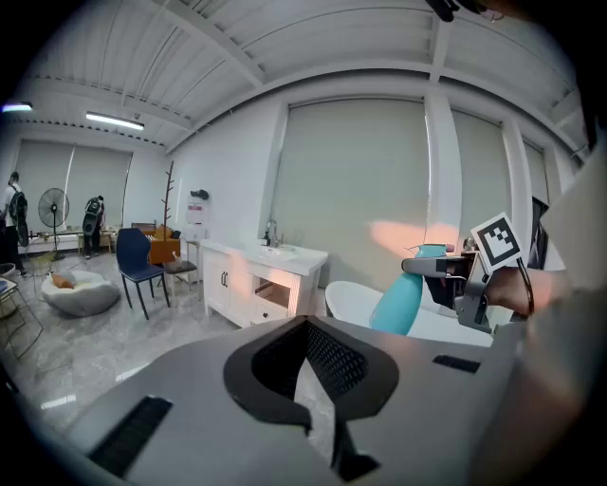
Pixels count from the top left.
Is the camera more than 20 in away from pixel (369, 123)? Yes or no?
yes
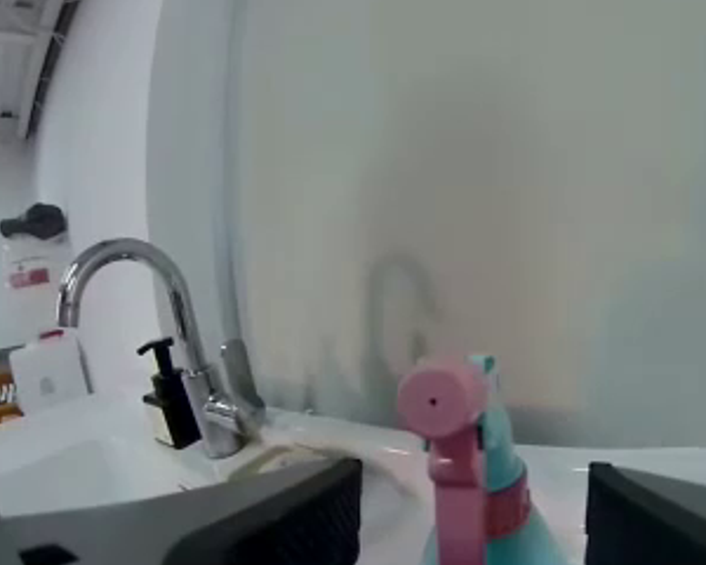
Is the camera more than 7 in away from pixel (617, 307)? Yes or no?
yes
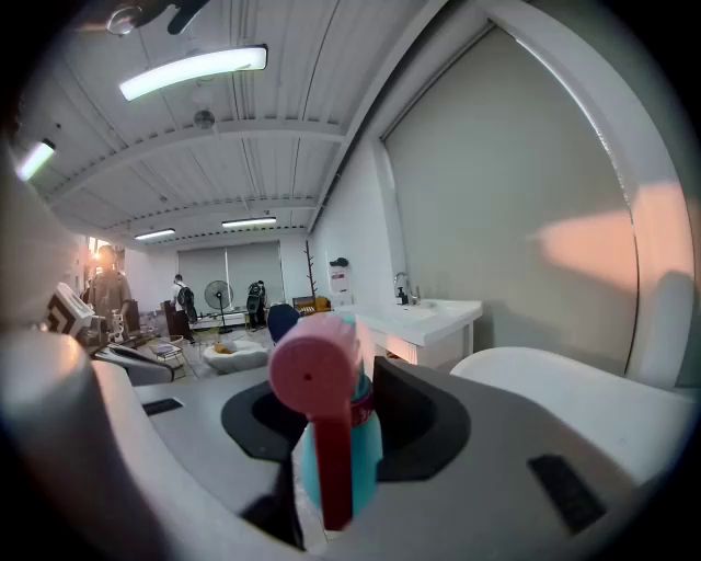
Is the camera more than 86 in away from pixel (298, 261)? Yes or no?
yes
